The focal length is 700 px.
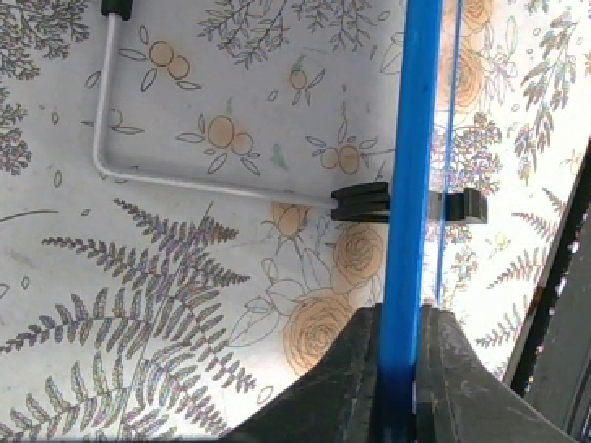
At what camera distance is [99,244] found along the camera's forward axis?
0.269 metres

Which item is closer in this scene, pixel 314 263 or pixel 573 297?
pixel 314 263

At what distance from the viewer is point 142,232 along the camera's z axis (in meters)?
0.276

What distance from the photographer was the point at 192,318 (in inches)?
11.20

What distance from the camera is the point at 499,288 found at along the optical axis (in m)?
0.361

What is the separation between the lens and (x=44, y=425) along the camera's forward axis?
26.0cm

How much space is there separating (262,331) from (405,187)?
0.645 ft

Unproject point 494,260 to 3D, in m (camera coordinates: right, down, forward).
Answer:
(0.106, 0.021, 0.360)

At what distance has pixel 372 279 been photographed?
1.064 ft

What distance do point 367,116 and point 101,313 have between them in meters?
0.143

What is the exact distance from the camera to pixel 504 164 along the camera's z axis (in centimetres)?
36.3

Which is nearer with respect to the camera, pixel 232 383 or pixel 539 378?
pixel 232 383

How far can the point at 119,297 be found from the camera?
0.893 feet

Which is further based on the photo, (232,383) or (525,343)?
(525,343)

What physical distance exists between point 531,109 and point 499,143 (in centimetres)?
3.2

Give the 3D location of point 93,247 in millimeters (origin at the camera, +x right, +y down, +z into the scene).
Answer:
(-71, 10, 268)

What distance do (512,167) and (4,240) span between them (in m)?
0.244

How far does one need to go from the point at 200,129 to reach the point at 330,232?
7.2 centimetres

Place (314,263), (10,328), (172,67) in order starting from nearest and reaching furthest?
1. (10,328)
2. (172,67)
3. (314,263)

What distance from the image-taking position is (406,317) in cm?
11.1

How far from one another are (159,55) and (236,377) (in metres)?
0.130

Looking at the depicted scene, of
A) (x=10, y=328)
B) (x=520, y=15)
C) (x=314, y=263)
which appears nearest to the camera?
(x=10, y=328)

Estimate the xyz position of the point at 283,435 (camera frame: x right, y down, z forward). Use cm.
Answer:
(-0.1, 2.4, 8.0)
